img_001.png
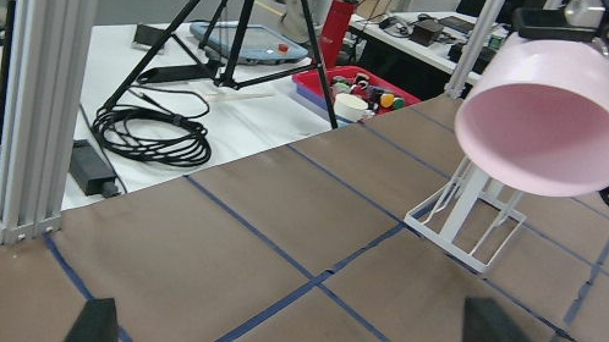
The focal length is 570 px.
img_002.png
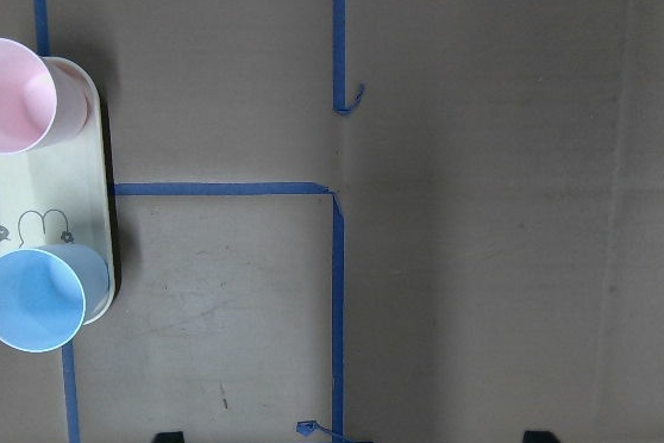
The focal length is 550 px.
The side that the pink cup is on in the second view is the left.
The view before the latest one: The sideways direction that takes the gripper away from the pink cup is left.
